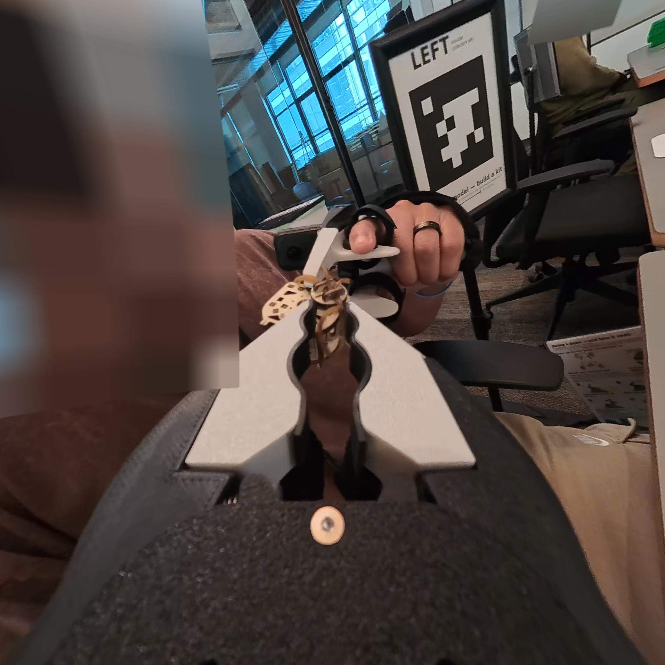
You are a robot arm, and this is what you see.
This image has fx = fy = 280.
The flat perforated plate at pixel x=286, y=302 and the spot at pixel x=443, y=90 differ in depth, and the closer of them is the flat perforated plate at pixel x=286, y=302.
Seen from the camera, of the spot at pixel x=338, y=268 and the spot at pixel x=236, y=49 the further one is the spot at pixel x=236, y=49.
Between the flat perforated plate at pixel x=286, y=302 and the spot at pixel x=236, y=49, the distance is 4.838 meters.
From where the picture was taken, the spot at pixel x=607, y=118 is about 1.053 meters away.
